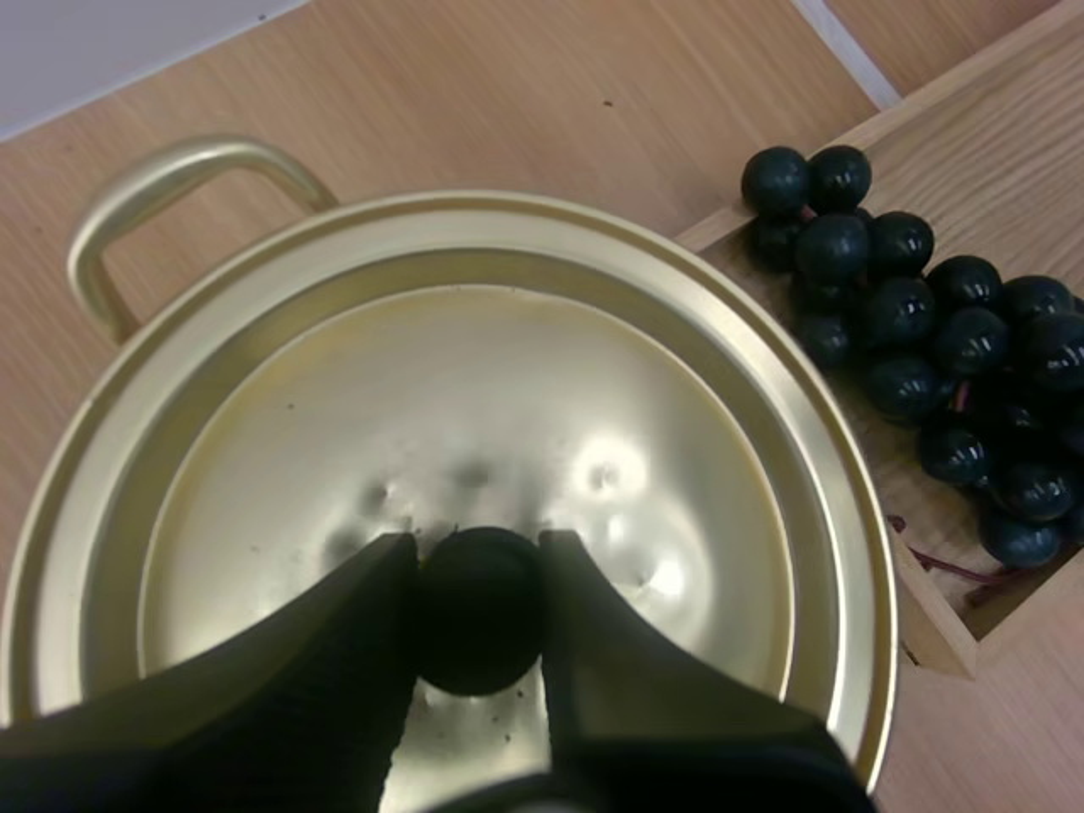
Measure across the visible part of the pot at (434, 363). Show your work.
Actual span ≈ 16.3 cm
Opposite edges: (71, 426), (868, 484)
Span in pixels = sqrt((868 - 71)^2 + (484 - 426)^2) = 799 px
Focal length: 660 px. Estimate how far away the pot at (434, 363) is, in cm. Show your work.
Distance from the camera = focal length * actual span / span in pixels = 660 * 16.3 / 799 = 13.5 cm
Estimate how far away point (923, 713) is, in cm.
21.5
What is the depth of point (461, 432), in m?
0.140
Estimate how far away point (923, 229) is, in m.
0.197
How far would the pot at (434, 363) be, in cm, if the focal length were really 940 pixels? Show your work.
Distance from the camera = focal length * actual span / span in pixels = 940 * 16.3 / 799 = 19.2 cm
